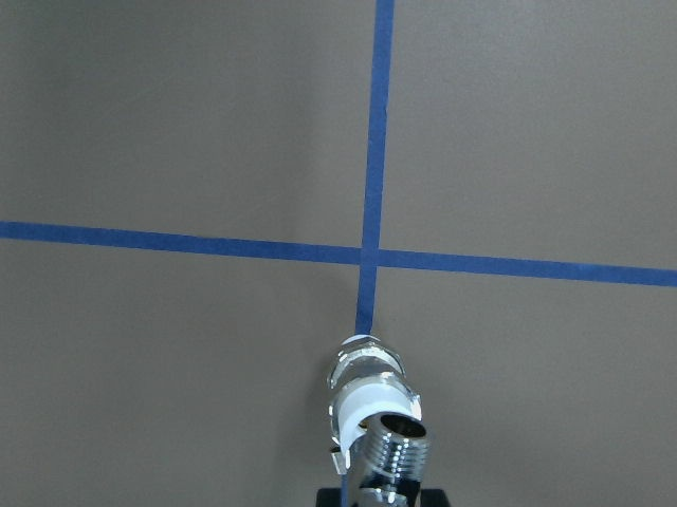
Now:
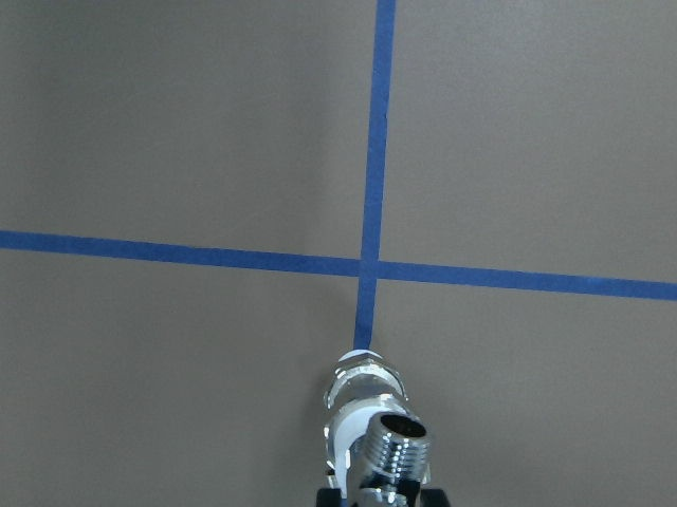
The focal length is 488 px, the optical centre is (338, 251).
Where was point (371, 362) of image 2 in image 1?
[372, 345]
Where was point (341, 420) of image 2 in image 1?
[344, 397]
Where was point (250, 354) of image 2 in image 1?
[255, 340]
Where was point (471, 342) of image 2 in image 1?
[468, 327]
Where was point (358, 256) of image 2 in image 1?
[358, 244]
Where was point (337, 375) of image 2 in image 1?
[340, 358]
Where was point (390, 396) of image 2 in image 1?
[391, 374]
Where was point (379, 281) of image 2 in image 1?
[379, 268]
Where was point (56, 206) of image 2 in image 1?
[68, 198]
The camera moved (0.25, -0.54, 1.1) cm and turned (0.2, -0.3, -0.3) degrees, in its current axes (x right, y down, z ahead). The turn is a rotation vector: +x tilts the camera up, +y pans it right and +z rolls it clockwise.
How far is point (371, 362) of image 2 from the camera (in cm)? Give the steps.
Same point in image 1: (372, 345)
Lens distortion: small
Without the rotation = (372, 345) rotated by (-0.2, 0.3, 0.3) degrees = (374, 347)
Shift in y = 347 - 362 = -15 px
Pixels from centre = 347 - 251 = 96 px
Depth = (focal length × move down - pixels from centre × move ahead) / shift = (488 × (-0.54) - 96 × 1.1) / (-15) = (-263.52 - 105.6) / (-15) = -369.12 / (-15) = 24.6 cm
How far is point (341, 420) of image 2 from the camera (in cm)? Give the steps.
Same point in image 1: (344, 397)
Lens distortion: small
Without the rotation = (344, 397) rotated by (-0.2, 0.3, 0.3) degrees = (346, 399)
Shift in y = 399 - 420 = -21 px
Pixels from centre = 399 - 251 = 148 px
Depth = (focal length × move down - pixels from centre × move ahead) / shift = (488 × (-0.54) - 148 × 1.1) / (-21) = (-263.52 - 162.8) / (-21) = -426.32 / (-21) = 20.3 cm
